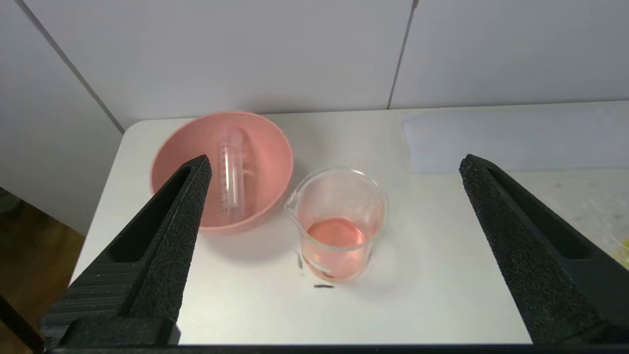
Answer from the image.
Camera distance of the pink bowl at <187, 143>?
=> Approximately 371 mm
What distance separates the spot at pixel <190, 100> from the camera?
=> Approximately 437 mm
How far is the spot at pixel <239, 154> away from the pink bowl at <187, 143>?
=> Approximately 61 mm
please estimate depth for the spot at pixel <239, 154>
=> Approximately 380 mm
Estimate depth: the spot at pixel <471, 20>.
=> Approximately 359 mm
I need to know if the spot at pixel <334, 211> is closer than 300 mm to the camera. (yes/no)
=> No
distance from camera to the spot at pixel <453, 209>?
=> Approximately 382 mm
what depth is the spot at pixel <491, 73> at
=> Approximately 423 mm
